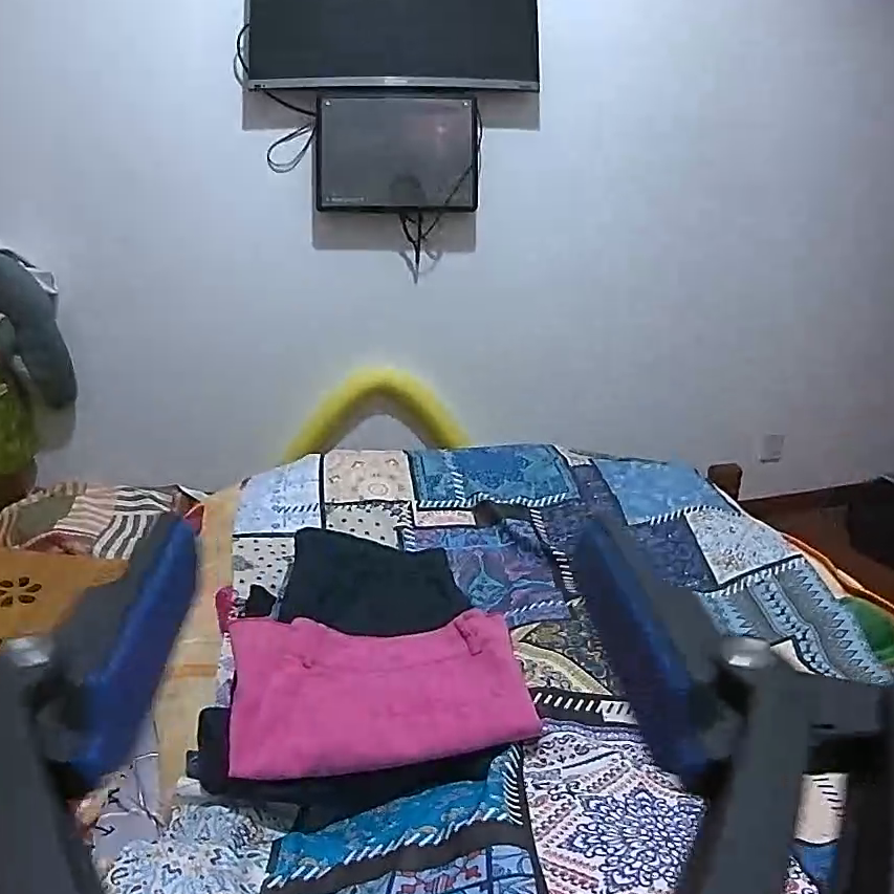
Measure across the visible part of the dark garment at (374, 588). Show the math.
True span: about 18.7 cm
Opposite edges: (289, 574), (470, 605)
Span in pixels = sqrt((470 - 289)^2 + (605 - 574)^2) = 184 px
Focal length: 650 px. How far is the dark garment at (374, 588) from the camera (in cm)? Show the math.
Depth = focal length * true span / span in pixels = 650 * 18.7 / 184 = 66.1 cm
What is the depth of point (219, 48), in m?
1.473
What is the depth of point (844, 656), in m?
0.489
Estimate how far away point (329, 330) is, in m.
1.645
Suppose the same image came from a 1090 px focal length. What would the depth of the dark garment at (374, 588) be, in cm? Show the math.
Depth = focal length * true span / span in pixels = 1090 * 18.7 / 184 = 110.8 cm
